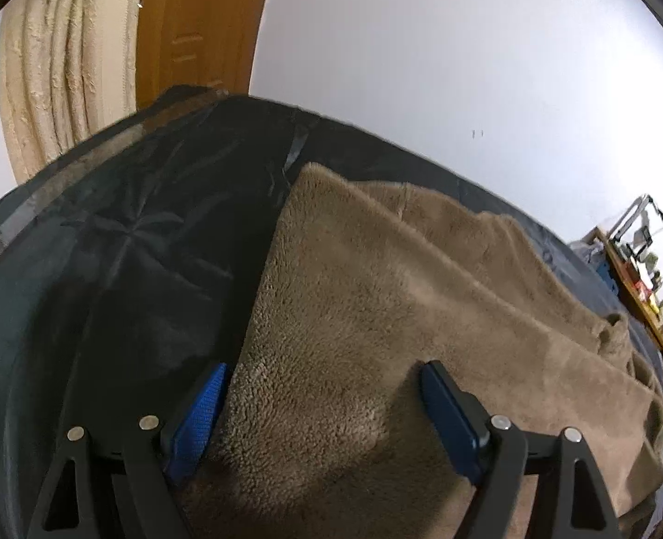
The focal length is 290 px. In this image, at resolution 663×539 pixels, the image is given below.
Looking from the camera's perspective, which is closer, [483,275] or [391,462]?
[391,462]

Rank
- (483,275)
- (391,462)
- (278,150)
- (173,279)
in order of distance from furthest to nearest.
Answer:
1. (278,150)
2. (483,275)
3. (173,279)
4. (391,462)

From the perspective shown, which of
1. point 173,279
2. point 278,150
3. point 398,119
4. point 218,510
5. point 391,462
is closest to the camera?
point 218,510

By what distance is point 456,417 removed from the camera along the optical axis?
7.8 centimetres

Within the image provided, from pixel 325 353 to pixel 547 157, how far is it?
1.573 meters

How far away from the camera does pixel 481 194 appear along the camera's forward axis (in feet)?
1.029

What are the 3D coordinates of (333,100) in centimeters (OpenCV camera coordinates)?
(1.6, -89.5, 131.2)

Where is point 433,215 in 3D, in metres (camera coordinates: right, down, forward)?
(0.072, -0.038, 0.190)

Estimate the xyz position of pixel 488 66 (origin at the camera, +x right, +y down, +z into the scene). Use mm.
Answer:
(720, -939, 901)

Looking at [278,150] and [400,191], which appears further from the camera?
[278,150]

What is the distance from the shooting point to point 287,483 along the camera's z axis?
0.250 ft

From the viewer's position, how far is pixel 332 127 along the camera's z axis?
1.034 feet

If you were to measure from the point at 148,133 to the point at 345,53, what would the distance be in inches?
51.50

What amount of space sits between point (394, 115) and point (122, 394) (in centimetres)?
149.0

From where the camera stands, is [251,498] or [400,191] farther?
[400,191]

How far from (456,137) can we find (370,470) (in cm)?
147.7

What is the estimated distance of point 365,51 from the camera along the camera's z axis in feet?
3.528

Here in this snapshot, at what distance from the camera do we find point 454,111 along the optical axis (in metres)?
1.131

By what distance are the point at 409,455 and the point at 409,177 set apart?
0.839ft

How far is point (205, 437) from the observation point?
0.075m

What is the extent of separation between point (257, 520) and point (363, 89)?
153.5 centimetres

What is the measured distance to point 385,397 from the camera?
10.4cm

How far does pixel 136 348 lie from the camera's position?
0.110m
